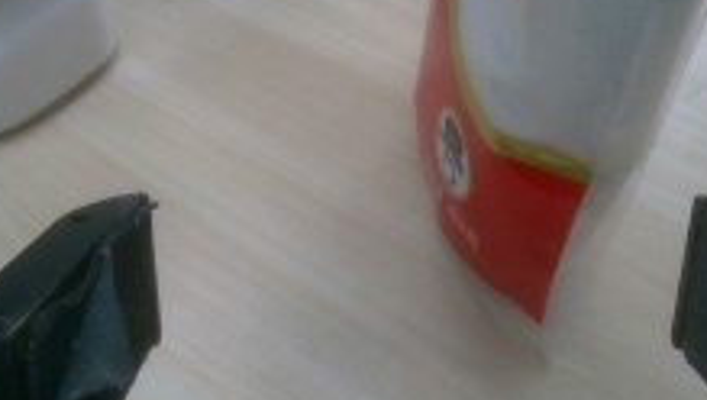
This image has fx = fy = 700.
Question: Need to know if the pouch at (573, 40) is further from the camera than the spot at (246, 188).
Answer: no

